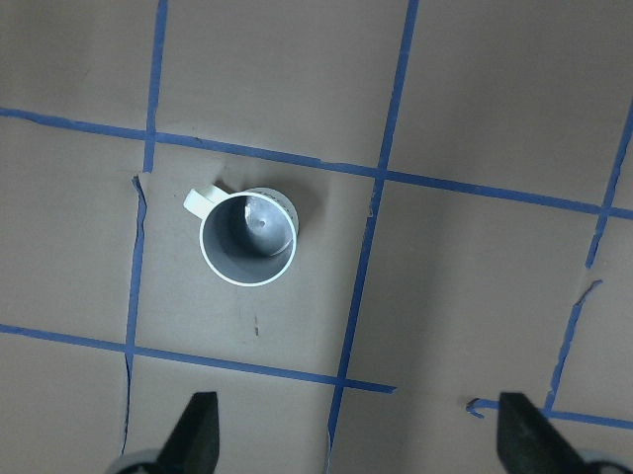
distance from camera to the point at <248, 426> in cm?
Roughly 52.9 cm from the viewpoint.
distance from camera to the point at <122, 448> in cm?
Roughly 53.6 cm from the viewpoint.
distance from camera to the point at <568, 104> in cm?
Roughly 45.9 cm from the viewpoint.
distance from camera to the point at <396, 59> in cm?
Roughly 45.3 cm from the viewpoint.
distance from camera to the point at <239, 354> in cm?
Roughly 51.3 cm from the viewpoint.
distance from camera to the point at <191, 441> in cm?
Roughly 11.7 cm from the viewpoint.
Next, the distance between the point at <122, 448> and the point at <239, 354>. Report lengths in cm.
Best guess: 18.6 cm.
